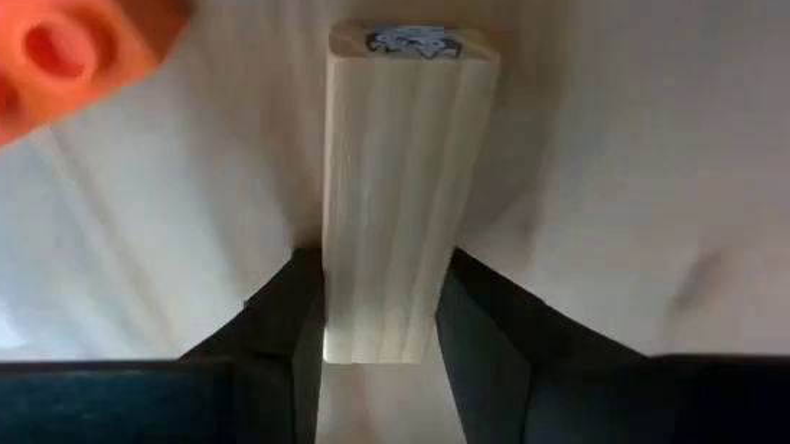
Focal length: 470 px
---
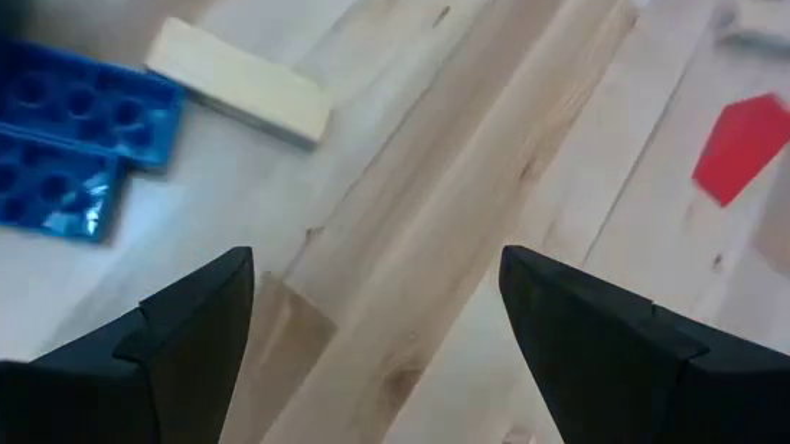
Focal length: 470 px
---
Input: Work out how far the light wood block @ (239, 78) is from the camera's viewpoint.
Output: 19.1 centimeters
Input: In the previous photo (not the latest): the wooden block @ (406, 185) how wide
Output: 2.5 centimeters
